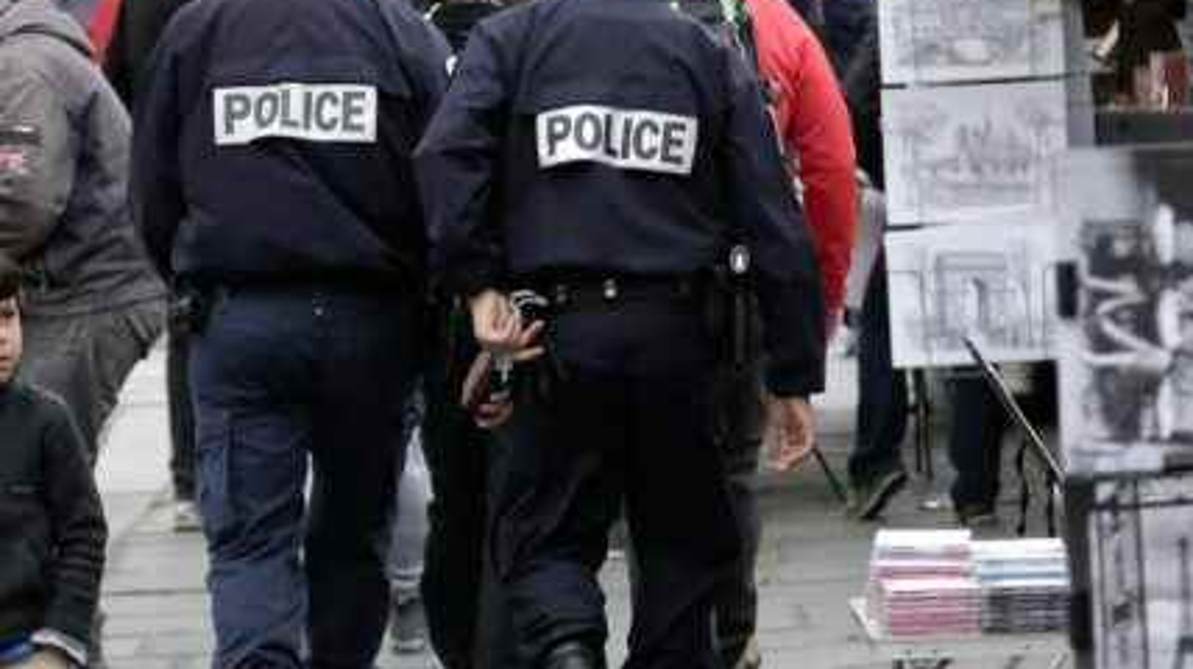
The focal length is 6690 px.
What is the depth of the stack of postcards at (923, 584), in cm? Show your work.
Edge pixels: (865, 589), (979, 589)
Physical span: about 19.6 cm
Span in pixels = 979 - 865 = 114 px
Distance from the camera = focal length * physical span / span in pixels = 6690 * 19.6 / 114 = 1150.2 cm
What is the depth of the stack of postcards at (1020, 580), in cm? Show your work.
Edge pixels: (976, 585), (1070, 585)
Physical span: about 15.8 cm
Span in pixels = 1070 - 976 = 94 px
Distance from the camera = focal length * physical span / span in pixels = 6690 * 15.8 / 94 = 1124.5 cm
